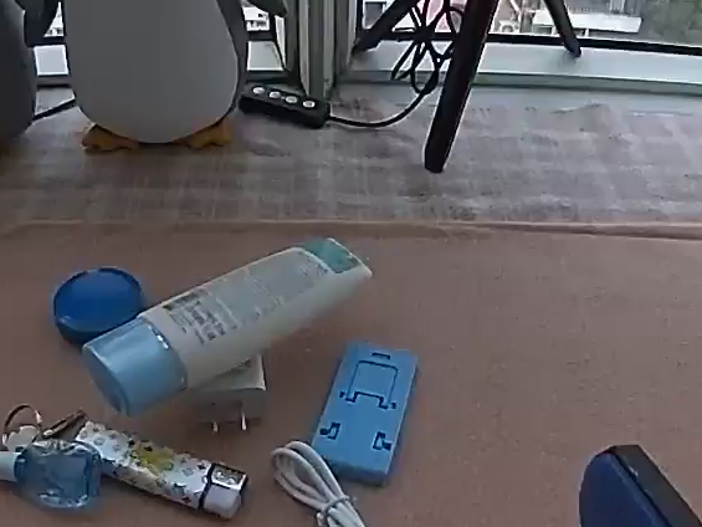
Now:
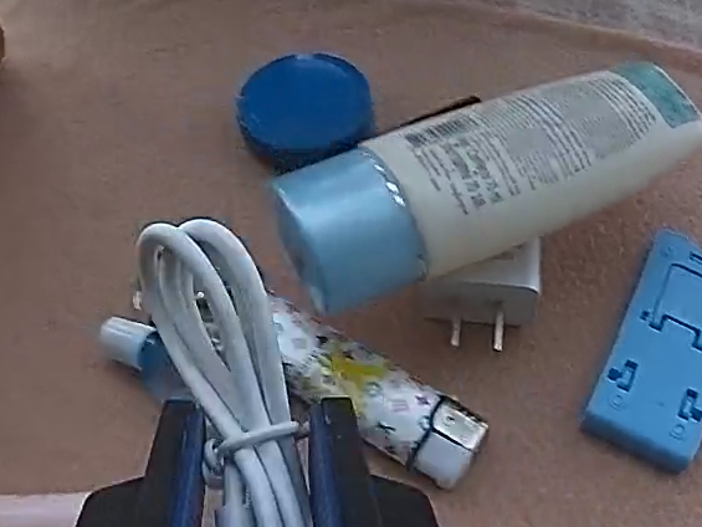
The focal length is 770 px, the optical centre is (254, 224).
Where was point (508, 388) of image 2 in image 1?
[257, 452]
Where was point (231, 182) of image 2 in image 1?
[56, 356]
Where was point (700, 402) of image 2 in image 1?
[388, 438]
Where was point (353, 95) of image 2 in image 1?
[130, 292]
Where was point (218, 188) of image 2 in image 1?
[47, 362]
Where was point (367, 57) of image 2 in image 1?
[137, 266]
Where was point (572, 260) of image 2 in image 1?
[291, 370]
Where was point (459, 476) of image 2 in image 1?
[234, 508]
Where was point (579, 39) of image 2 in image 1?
[284, 231]
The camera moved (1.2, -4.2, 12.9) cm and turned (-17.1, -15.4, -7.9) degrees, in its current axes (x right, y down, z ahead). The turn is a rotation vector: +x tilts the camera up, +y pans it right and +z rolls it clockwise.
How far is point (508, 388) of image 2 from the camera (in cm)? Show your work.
Same point in image 1: (257, 452)
Lens distortion: too large to triangulate
Depth by eye ~ 21.8 cm
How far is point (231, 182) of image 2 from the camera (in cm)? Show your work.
Same point in image 1: (56, 356)
Lens distortion: too large to triangulate
Depth by eye ~ 27.8 cm
